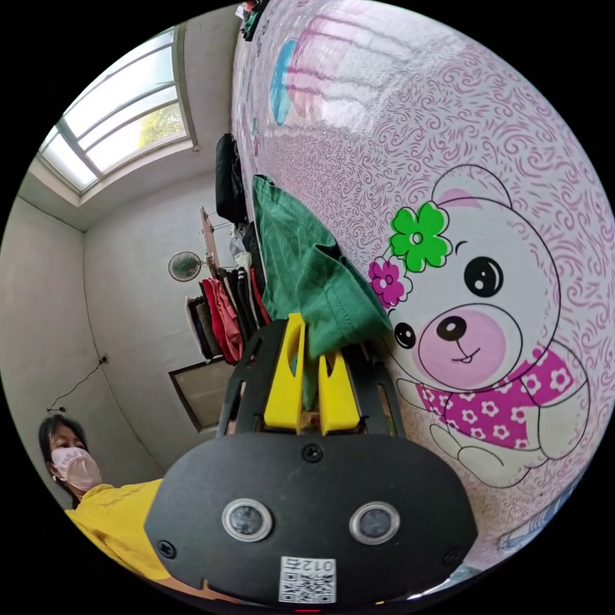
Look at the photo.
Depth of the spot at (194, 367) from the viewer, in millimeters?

2134 mm.

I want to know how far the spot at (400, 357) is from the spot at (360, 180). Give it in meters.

0.125 m.

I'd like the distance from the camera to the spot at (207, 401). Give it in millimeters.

2228 mm.

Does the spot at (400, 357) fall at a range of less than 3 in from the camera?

No.

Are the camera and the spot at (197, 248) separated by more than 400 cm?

No.

